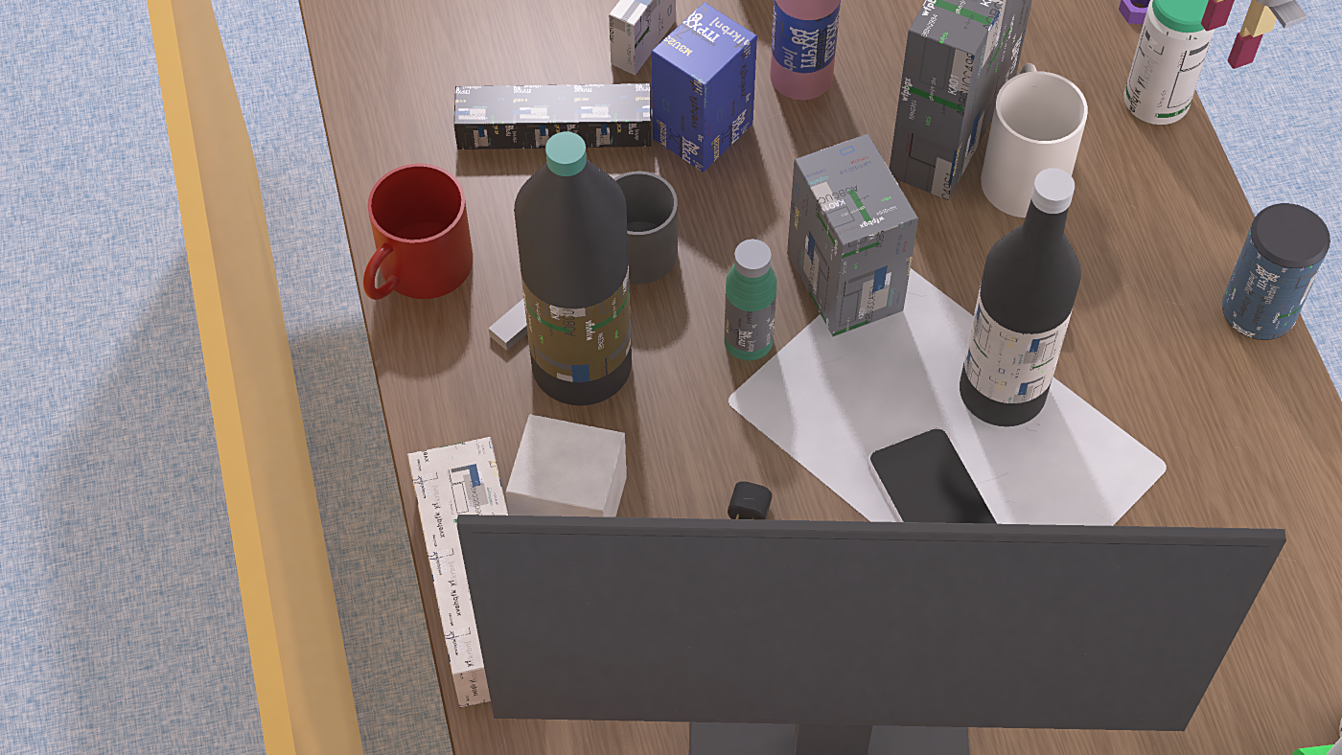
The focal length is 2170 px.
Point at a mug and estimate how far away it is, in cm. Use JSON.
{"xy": [1032, 118], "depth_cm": 197.4}
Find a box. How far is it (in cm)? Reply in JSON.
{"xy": [566, 470], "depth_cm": 175.6}
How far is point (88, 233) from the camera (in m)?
2.728
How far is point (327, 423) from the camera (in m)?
2.586
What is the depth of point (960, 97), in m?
1.860
